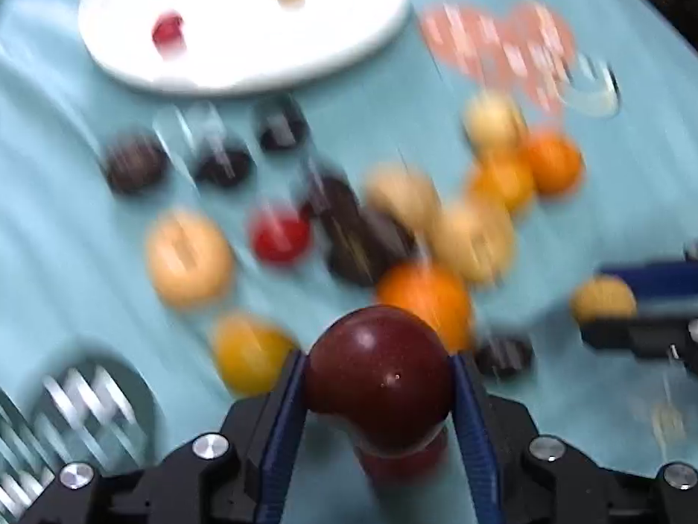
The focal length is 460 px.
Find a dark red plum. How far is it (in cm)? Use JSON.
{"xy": [379, 379], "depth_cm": 10.2}
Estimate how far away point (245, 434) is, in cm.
8.5
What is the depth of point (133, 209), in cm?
23.5
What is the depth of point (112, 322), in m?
0.20
